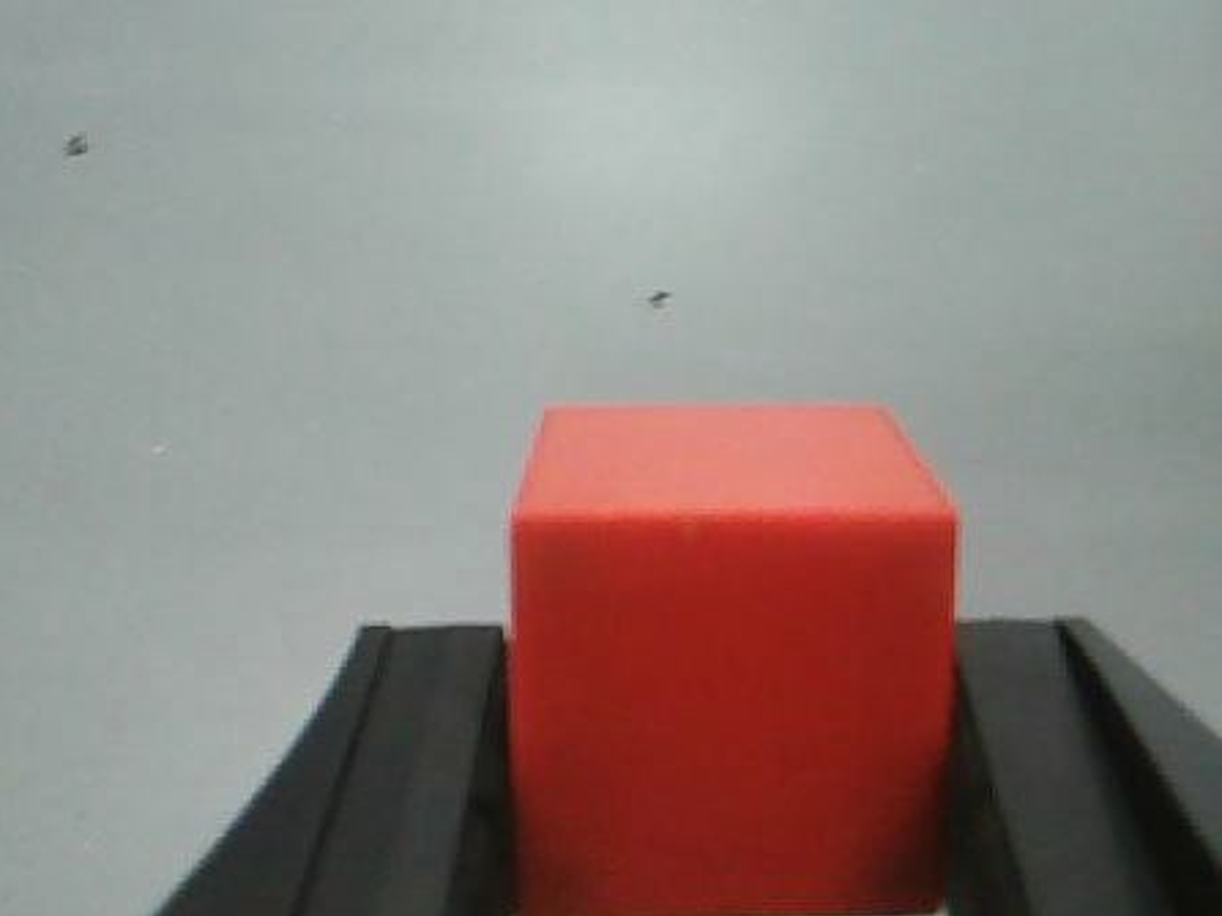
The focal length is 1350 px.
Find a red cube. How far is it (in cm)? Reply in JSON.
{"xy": [734, 572], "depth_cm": 9.5}
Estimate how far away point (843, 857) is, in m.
0.103
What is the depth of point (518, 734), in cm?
9.9
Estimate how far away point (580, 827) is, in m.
0.101
